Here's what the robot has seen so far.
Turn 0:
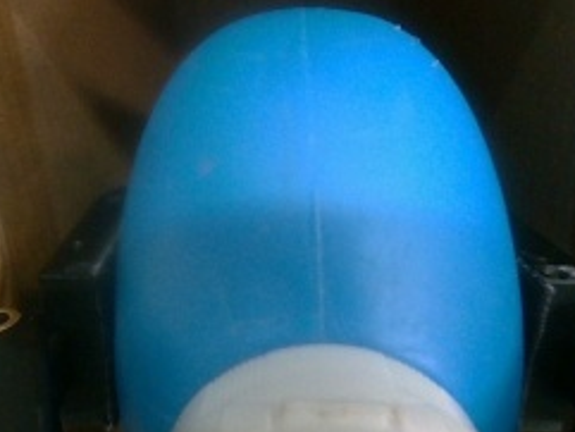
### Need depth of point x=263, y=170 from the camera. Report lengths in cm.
7.0 cm

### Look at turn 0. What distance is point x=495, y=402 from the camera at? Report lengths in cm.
7.3 cm

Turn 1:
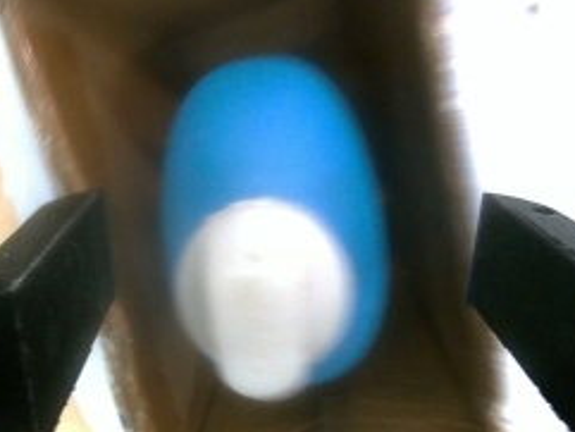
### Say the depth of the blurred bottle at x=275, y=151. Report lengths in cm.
12.4 cm

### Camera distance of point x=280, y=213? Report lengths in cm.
11.7 cm

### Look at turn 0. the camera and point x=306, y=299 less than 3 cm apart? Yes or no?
no

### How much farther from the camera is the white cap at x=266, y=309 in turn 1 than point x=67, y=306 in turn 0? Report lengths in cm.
5.2 cm

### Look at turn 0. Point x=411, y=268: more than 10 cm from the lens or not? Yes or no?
no

